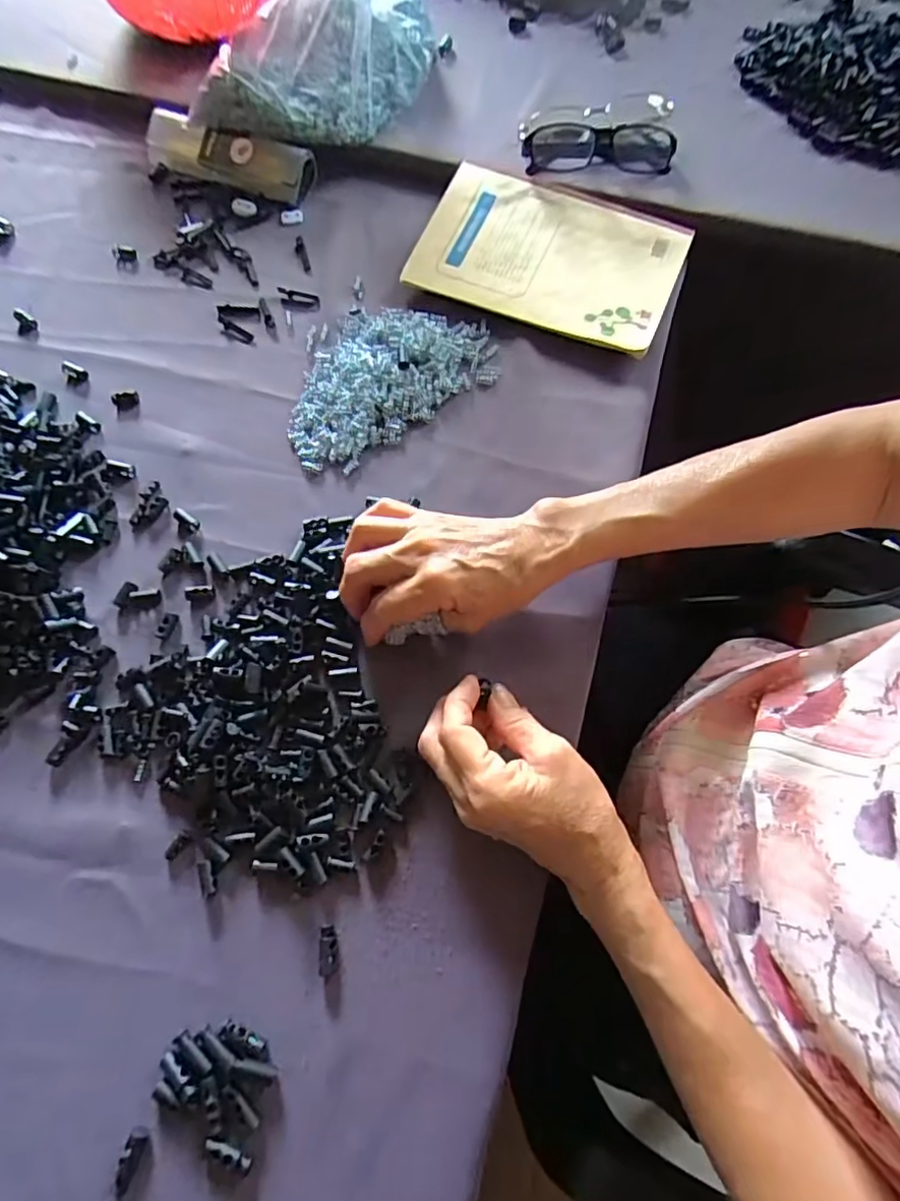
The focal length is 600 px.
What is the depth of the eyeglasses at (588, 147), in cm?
51.4
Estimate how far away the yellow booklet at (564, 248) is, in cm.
48.7
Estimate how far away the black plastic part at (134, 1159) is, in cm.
29.2
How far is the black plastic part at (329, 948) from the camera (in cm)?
32.6
